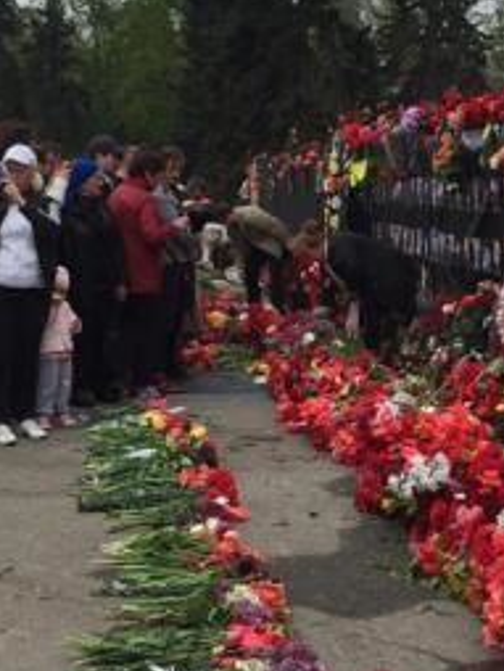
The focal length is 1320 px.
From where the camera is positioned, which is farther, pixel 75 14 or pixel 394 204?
pixel 75 14

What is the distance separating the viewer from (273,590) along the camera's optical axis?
533cm

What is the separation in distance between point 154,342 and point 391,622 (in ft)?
19.5

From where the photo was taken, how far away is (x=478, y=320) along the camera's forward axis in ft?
32.7

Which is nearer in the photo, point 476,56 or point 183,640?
point 183,640

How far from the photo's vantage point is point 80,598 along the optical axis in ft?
18.9

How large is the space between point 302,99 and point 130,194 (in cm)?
3305

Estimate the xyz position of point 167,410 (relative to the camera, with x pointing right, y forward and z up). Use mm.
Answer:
(-630, 9861, -561)

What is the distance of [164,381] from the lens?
11.7 metres

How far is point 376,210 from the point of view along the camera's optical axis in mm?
14566

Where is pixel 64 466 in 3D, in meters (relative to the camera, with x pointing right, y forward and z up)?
(-1.18, 8.32, -0.82)

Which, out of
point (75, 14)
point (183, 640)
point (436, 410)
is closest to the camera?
point (183, 640)

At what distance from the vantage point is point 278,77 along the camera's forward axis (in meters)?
43.4

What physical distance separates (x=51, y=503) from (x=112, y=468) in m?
0.49

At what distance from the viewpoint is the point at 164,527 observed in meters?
6.66

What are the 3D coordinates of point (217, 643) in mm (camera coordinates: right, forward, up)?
(-126, 4836, -1128)

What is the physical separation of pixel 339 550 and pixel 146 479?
1.31 m

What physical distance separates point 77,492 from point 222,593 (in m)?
2.38

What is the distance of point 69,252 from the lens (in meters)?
10.2

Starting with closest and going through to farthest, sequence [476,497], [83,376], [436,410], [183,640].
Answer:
[183,640]
[476,497]
[436,410]
[83,376]

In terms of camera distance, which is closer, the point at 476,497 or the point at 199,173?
the point at 476,497

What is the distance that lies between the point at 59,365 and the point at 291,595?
13.5 feet

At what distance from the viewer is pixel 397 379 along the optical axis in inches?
398
